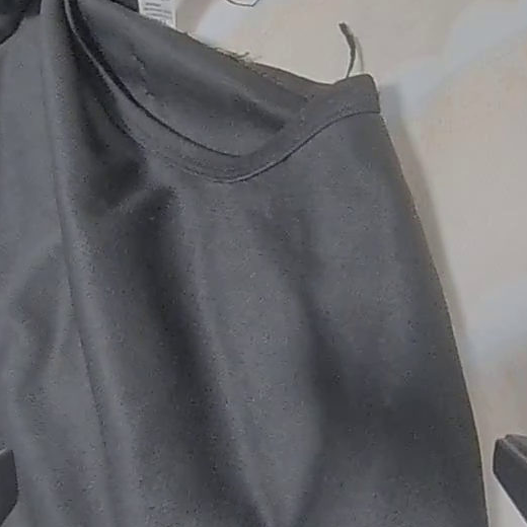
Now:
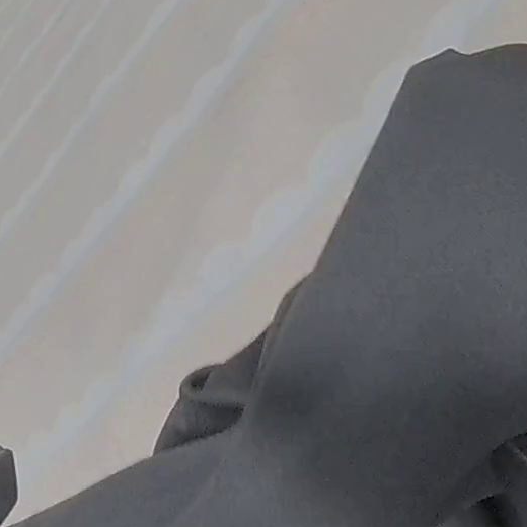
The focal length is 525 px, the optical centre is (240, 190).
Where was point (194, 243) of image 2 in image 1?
out of view
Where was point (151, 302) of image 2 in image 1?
out of view
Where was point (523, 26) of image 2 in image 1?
out of view
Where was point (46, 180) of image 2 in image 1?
out of view
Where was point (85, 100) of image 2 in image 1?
out of view
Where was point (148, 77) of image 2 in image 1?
out of view
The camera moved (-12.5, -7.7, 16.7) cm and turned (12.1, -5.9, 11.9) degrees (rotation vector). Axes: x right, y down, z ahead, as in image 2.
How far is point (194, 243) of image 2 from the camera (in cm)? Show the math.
In image 1: out of view, so can't triangulate
Depth by eye ≈ 20.5 cm
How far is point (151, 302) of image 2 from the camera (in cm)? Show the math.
In image 1: out of view, so can't triangulate
Depth by eye ≈ 21.2 cm
